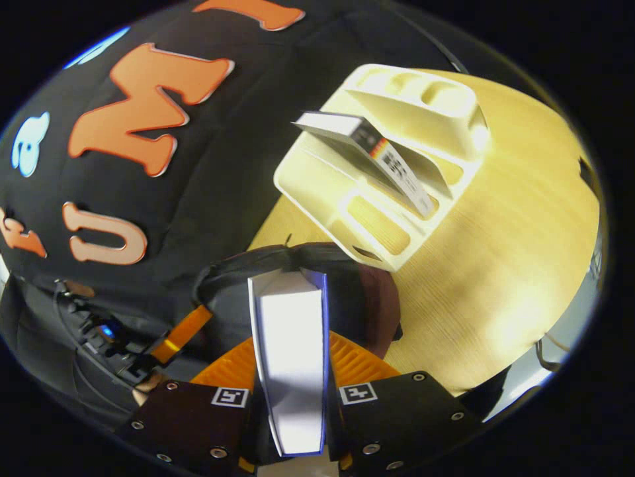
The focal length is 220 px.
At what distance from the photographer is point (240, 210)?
2.024ft

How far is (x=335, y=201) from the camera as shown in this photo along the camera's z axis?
17.81 inches

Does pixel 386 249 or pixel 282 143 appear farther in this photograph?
pixel 282 143

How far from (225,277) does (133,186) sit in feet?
1.28

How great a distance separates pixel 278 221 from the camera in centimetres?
66.5

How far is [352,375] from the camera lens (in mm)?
79

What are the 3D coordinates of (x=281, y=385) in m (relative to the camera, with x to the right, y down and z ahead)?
(-0.015, 0.085, 0.084)

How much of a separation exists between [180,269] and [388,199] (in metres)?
0.65

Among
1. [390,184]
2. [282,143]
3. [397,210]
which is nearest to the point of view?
[390,184]

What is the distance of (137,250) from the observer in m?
0.45

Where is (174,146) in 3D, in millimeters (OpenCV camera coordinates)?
(-311, -242, 357)

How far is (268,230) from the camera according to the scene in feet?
2.26

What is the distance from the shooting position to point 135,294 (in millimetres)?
474

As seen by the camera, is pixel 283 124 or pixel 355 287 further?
pixel 283 124

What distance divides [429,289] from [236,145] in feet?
1.79

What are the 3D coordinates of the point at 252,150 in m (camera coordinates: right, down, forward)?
(-0.162, -0.265, 0.494)

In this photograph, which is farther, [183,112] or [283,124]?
[283,124]

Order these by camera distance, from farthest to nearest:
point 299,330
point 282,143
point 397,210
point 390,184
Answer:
point 282,143 > point 397,210 > point 390,184 > point 299,330

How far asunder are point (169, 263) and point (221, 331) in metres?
0.45

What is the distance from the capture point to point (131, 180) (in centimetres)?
33.7

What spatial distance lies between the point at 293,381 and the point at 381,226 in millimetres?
367

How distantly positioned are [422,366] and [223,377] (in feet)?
1.10

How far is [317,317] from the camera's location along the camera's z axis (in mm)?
93
